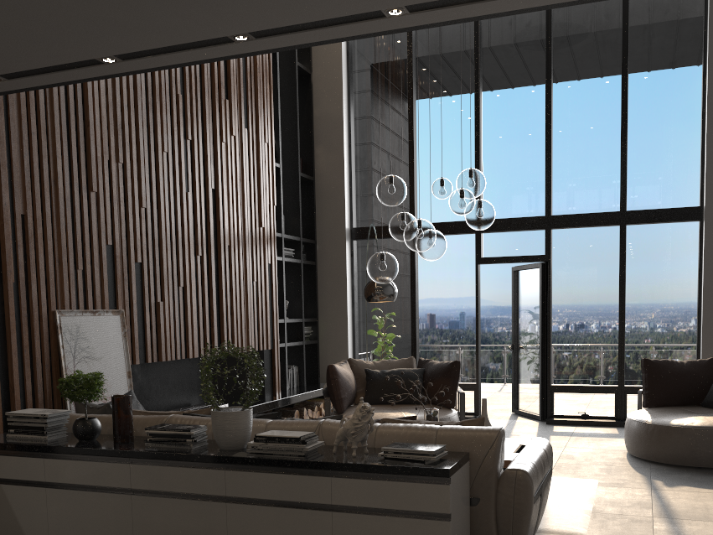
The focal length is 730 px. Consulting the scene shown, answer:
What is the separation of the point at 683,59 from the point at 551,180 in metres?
1.90

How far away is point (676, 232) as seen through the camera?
8.55m

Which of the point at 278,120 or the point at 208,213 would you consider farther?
the point at 278,120

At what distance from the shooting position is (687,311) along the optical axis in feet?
27.7

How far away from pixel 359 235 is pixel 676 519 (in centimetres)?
603

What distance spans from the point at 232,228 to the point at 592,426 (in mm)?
4722

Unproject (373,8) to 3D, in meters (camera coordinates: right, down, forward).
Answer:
(0.07, -1.05, 3.23)

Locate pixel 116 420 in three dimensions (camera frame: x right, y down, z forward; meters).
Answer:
(-1.32, 0.84, 3.98)

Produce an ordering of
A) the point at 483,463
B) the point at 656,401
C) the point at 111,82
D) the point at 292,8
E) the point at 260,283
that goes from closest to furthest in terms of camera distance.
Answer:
the point at 292,8 < the point at 483,463 < the point at 111,82 < the point at 656,401 < the point at 260,283

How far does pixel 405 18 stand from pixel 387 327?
22.0ft

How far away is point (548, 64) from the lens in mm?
9104

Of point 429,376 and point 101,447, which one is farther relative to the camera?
point 429,376

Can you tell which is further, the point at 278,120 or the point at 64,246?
the point at 278,120

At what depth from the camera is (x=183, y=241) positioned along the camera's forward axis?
6.80m

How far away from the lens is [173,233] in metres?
6.66

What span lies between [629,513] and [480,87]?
603 cm

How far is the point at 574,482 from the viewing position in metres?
5.63

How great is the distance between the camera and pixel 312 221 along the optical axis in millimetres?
9904

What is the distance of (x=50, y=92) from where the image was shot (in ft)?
17.8

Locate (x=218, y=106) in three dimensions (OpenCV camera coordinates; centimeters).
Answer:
(-134, -154, 745)

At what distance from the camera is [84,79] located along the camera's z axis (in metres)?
4.09

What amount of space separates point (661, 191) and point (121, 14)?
23.0 feet

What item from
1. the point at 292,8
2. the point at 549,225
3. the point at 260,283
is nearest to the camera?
the point at 292,8
